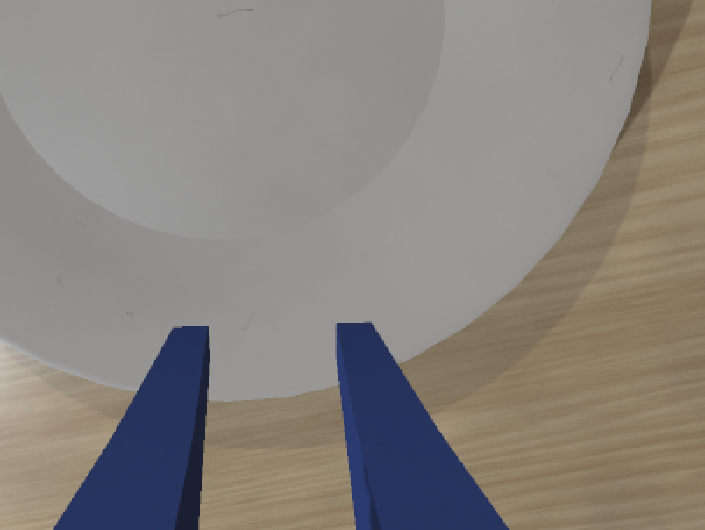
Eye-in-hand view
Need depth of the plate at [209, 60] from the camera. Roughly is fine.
0.23 m.
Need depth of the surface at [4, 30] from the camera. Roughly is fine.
0.22 m.
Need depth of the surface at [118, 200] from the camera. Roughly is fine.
0.25 m.
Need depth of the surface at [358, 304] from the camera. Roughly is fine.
0.26 m.
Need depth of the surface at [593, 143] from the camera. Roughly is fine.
0.23 m.
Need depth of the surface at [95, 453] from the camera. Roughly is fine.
0.30 m.
